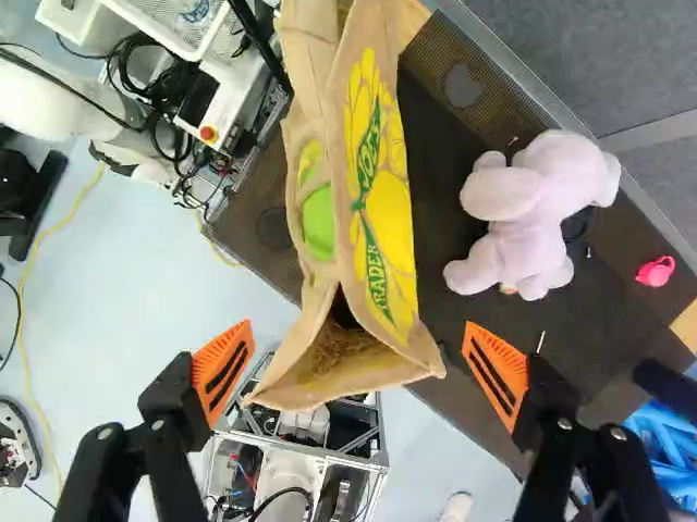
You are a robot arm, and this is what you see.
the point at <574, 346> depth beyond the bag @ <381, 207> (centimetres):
21.1
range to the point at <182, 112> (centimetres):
63.2
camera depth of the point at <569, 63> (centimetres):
41.1
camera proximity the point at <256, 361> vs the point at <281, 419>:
point at <281, 419>
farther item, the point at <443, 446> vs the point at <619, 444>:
point at <443, 446>
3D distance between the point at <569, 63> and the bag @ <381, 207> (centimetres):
39.2
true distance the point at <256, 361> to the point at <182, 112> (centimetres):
111.0
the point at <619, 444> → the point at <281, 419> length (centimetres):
94.3
